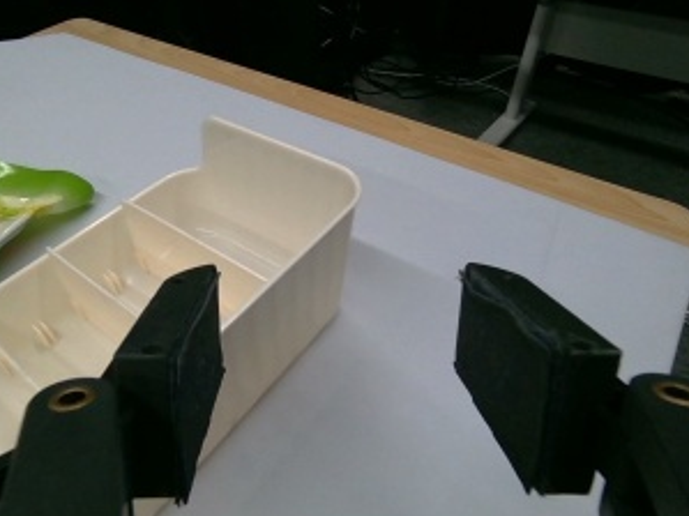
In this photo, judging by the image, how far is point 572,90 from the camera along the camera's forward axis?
2032 millimetres

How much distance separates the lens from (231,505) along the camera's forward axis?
23.2 cm

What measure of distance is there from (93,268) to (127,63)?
1.199 feet

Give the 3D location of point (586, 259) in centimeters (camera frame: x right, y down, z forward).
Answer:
(16.8, 0.1, 36.6)

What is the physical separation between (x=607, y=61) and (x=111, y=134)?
160.6 centimetres

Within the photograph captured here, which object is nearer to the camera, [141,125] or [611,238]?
[611,238]

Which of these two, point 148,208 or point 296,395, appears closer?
point 296,395

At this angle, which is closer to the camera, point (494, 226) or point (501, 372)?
point (501, 372)

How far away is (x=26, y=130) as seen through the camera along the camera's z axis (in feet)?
1.487

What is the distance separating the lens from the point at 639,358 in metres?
0.309

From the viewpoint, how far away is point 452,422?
0.893ft

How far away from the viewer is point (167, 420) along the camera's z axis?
6.7 cm

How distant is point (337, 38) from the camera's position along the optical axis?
6.259ft

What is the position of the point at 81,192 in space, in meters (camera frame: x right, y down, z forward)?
(-0.200, -0.050, 0.364)

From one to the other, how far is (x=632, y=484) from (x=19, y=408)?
0.944 feet

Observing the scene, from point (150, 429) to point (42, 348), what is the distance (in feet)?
0.837

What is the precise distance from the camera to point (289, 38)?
1775 mm
